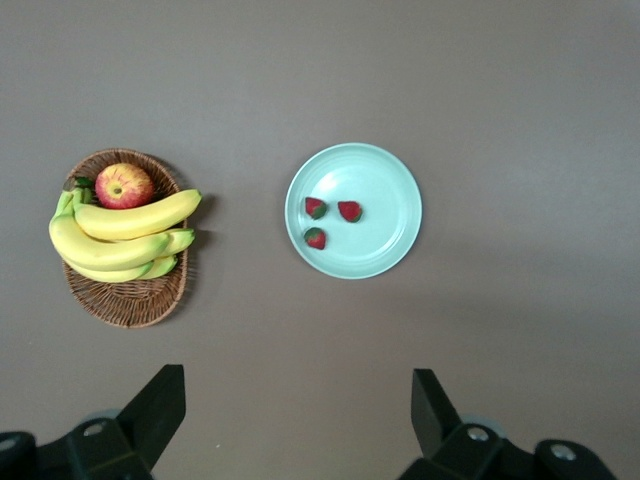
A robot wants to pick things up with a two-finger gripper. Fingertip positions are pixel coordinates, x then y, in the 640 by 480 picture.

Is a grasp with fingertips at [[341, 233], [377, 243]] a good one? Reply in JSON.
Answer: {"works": false, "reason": "misses"}

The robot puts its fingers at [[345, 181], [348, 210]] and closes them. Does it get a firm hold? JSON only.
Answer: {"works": false, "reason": "finger_hits_object"}

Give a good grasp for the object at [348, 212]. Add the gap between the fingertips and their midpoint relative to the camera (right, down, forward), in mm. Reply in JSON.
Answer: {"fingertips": [[331, 205], [367, 215]], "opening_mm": 57, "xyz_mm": [40, -50, 583]}

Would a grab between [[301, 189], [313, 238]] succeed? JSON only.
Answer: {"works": false, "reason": "too_narrow"}

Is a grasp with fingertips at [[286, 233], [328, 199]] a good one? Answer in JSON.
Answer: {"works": true}

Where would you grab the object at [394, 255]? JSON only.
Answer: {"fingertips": [[281, 200], [333, 208]]}

